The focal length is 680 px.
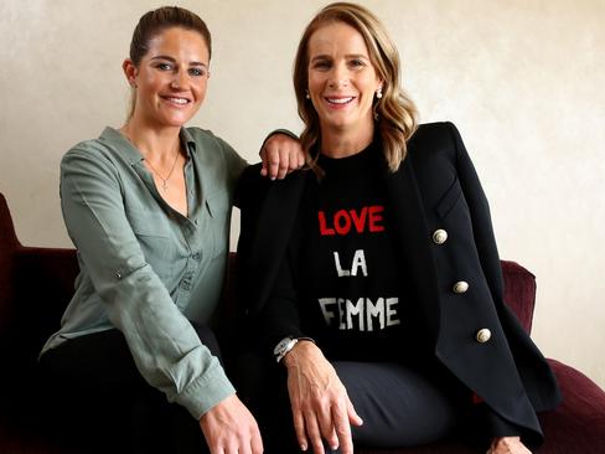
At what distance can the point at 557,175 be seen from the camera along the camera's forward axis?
239 cm

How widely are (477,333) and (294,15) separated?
1.26 metres

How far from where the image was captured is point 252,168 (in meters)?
1.80

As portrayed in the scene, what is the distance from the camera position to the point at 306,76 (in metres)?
1.71

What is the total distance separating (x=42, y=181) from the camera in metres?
2.30

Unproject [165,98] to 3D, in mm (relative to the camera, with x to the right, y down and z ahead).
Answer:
(-329, -308, 1615)

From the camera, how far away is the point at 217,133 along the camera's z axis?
7.49ft

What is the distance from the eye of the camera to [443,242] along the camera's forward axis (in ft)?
5.05

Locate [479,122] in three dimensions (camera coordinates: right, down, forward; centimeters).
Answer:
(61, -36, 234)

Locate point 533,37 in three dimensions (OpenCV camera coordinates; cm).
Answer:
(78, -64, 230)

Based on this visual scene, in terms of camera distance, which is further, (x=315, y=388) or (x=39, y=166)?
(x=39, y=166)

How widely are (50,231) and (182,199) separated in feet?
2.94

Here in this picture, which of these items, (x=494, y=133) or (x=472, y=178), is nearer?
(x=472, y=178)

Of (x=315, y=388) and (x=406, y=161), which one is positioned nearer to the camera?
(x=315, y=388)

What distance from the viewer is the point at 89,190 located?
1478 mm

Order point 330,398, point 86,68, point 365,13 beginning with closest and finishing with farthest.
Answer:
1. point 330,398
2. point 365,13
3. point 86,68

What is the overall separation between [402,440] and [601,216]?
4.61ft

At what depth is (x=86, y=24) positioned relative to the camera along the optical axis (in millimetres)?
2211

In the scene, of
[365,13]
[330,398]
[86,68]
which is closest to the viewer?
[330,398]

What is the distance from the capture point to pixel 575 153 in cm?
237

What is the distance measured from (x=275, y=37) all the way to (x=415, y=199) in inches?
37.8

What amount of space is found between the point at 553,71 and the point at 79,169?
1.62 m

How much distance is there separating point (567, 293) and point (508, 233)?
32cm
